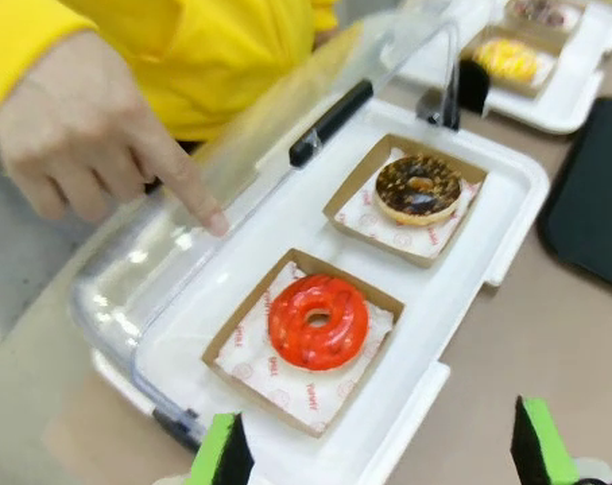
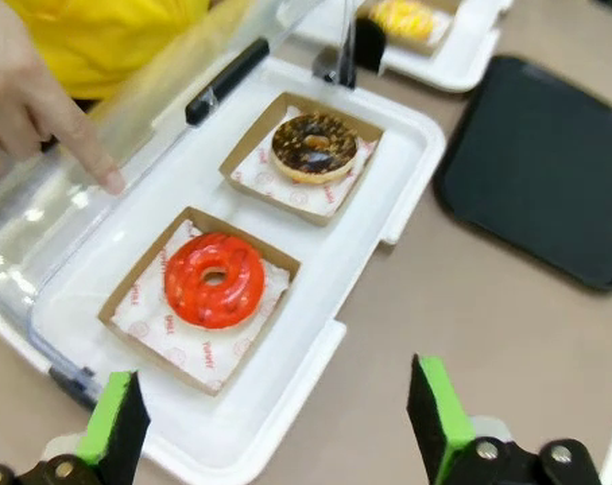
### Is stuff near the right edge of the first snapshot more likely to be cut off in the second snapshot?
No.

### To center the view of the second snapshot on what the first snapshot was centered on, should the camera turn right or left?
Left.

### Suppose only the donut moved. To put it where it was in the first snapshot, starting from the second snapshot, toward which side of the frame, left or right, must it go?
Right.

